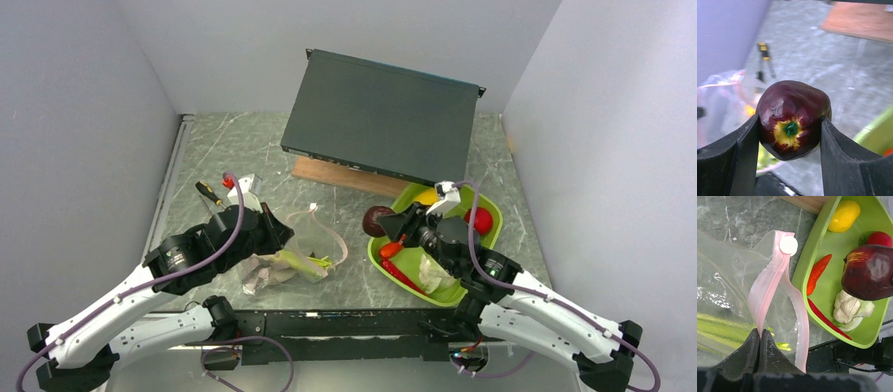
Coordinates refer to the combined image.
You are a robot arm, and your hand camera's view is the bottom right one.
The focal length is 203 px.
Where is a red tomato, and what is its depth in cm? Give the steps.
Pixel: (879, 238)
Edges: (868, 237), (892, 240)
Size in pixels = √((892 - 868)² + (240 - 237)²) = 24 px
True size ≈ 6.1 cm
Distance from the camera = focal length × true size / size in pixels = 203 × 6.1 / 24 = 51.6 cm
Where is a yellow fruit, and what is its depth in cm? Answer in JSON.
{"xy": [843, 215], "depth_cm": 46.7}
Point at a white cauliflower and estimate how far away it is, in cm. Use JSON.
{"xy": [850, 308], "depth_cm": 45.6}
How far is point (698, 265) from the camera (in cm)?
34.8
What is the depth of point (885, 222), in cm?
53.2
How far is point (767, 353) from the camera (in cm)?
9.6
